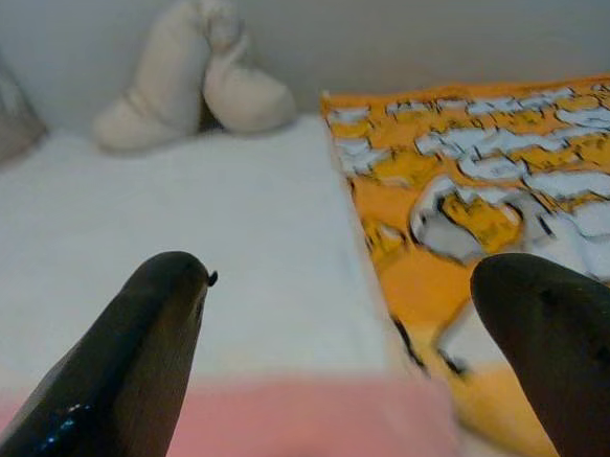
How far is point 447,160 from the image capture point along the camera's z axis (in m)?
0.679

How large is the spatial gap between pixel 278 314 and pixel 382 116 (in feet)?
2.102

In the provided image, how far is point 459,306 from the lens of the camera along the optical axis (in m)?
0.372

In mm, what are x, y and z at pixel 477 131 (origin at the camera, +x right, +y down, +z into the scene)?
(319, -179, 785)

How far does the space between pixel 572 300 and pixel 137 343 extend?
2.84 inches

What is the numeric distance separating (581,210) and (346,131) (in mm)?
482

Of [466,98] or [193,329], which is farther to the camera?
[466,98]

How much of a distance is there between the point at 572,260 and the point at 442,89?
0.757 meters

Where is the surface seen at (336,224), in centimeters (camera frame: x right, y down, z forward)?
(4.1, -0.5, 56.5)

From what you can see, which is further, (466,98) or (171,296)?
(466,98)

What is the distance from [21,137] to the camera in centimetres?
108.2

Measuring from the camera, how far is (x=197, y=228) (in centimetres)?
60.2

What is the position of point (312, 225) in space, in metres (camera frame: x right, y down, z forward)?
(0.010, -0.003, 0.570)

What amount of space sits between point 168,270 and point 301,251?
42.9 cm

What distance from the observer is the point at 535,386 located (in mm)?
82

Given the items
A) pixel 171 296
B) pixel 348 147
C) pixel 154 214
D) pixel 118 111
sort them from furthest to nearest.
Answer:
pixel 118 111
pixel 348 147
pixel 154 214
pixel 171 296

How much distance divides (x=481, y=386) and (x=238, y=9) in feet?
3.007

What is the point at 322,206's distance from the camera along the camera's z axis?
61.8 centimetres

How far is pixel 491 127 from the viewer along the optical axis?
80.1 centimetres

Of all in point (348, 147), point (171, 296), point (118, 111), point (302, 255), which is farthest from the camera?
point (118, 111)

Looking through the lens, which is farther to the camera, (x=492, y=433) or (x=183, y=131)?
(x=183, y=131)

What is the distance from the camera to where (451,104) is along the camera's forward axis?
968mm

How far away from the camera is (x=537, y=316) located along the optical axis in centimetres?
7.9
